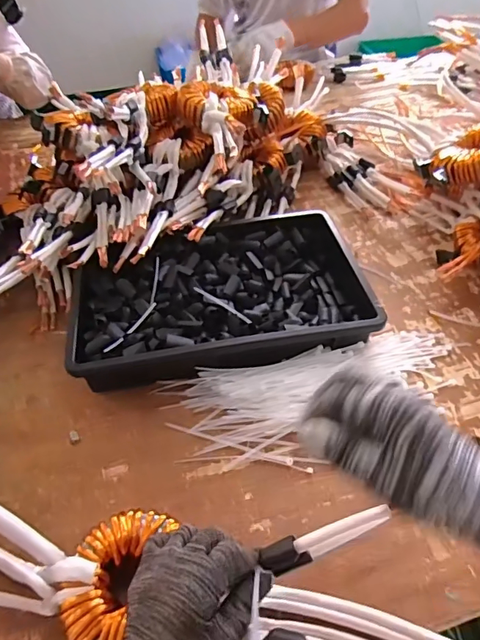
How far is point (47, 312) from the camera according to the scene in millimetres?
629

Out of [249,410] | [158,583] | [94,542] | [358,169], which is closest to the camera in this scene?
[158,583]

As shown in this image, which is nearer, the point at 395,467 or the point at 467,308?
the point at 395,467

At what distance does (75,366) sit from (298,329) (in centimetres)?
25.6

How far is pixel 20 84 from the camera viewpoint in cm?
101.3

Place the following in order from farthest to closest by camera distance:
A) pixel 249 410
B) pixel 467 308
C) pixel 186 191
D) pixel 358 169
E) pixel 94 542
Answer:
pixel 358 169 > pixel 186 191 > pixel 467 308 > pixel 249 410 > pixel 94 542

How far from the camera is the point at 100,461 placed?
0.494 meters

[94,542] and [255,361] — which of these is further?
[255,361]

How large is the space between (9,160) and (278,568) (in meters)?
0.969

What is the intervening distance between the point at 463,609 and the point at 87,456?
0.383 metres

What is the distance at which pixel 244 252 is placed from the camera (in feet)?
2.161

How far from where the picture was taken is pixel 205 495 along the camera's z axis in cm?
46.5

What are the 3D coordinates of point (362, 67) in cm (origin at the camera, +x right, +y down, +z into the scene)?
(32.4, -66.4, 120.6)

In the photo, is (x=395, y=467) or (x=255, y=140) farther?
(x=255, y=140)

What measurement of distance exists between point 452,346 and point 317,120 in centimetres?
47.3

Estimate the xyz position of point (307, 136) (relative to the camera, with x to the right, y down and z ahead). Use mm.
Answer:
(121, -330, 823)

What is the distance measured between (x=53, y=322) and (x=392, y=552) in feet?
1.626

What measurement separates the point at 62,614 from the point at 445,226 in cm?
72.2

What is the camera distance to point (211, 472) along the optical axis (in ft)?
1.577

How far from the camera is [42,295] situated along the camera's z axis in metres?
0.640

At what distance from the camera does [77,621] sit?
35.1 centimetres

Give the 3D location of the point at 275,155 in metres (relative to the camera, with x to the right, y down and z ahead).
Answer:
(0.059, -0.271, 0.756)

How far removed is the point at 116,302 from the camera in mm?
589
